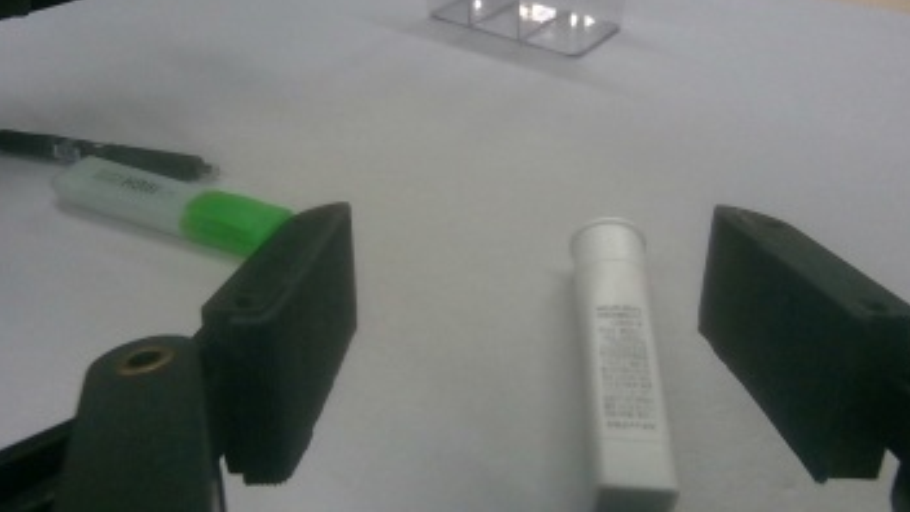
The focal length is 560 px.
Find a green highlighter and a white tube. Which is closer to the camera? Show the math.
Green highlighter: at (174, 205), depth ≈ 23.3 cm
White tube: at (626, 355), depth ≈ 15.7 cm
Comparison: 15.7 < 23.3
Answer: white tube
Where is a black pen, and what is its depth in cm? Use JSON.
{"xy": [91, 153], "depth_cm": 27.6}
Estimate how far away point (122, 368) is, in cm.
6.5
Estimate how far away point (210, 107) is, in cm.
32.0
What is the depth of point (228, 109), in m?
0.32
